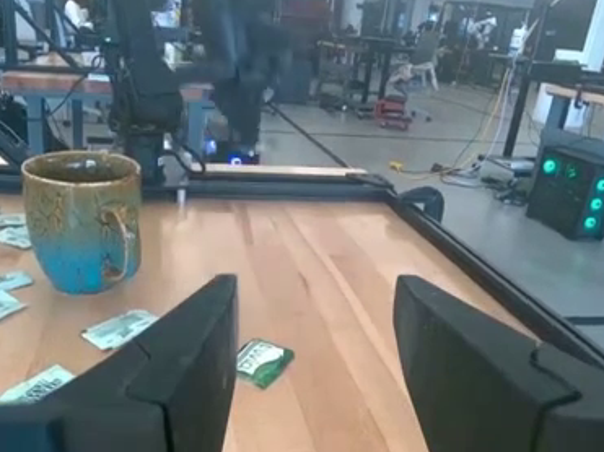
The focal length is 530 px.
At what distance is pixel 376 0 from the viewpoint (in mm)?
4856

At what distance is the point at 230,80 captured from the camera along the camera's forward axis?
0.53m

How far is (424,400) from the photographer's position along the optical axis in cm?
9.4

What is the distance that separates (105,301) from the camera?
45.9 cm

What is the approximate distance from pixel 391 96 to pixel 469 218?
195.8 cm

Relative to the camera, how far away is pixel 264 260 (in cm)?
57.5

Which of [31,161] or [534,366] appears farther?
[31,161]

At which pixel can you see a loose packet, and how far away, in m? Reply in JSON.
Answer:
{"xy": [266, 360], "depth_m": 0.406}

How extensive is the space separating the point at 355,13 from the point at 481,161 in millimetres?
1790

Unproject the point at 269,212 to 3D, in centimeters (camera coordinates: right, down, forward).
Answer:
(-4.6, -1.9, 72.3)

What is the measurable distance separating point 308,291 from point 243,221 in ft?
0.62

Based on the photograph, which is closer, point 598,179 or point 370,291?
point 370,291

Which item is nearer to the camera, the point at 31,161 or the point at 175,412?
the point at 175,412

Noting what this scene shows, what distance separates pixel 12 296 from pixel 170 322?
0.43 metres

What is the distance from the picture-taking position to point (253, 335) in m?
0.44

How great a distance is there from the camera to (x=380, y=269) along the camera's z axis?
0.59 m

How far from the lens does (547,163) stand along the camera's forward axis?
11.770 ft

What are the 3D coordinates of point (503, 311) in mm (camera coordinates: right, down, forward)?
(198, 84, 534)
